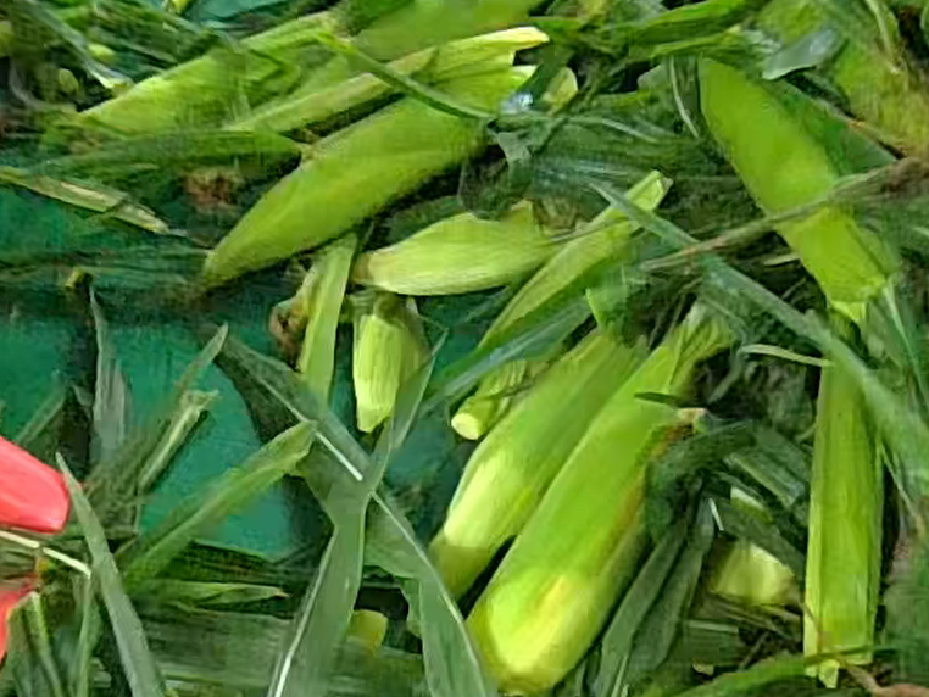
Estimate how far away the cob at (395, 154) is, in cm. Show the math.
Endpoints: (220, 284), (534, 28)
Physical size ~ 27.4 cm
Size in the image = sqrt((534 - 220)**2 + (284 - 28)**2) = 405 px
Focal length ~ 940 px
Depth = focal length * physical size / size in the image = 940 * 27.4 / 405 = 63.6 cm
